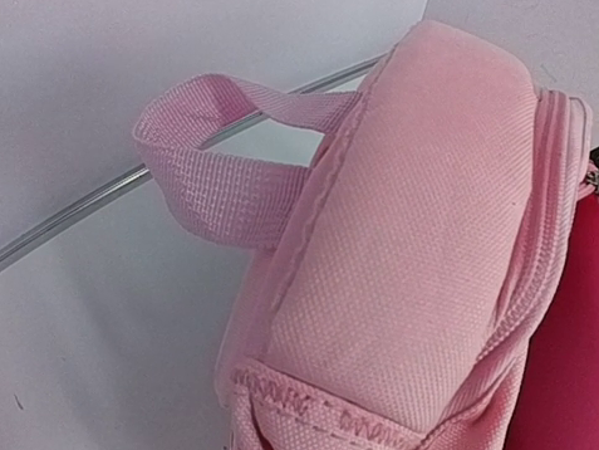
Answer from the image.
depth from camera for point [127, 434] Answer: 40.7 centimetres
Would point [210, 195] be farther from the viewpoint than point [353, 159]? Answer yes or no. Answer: Yes
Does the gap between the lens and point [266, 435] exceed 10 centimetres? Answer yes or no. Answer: No
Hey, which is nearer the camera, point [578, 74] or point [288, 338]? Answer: Point [288, 338]
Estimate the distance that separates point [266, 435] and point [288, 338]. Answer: 1.9 centimetres
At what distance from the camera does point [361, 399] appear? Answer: 6.9 centimetres
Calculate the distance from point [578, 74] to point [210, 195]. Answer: 79.2 centimetres
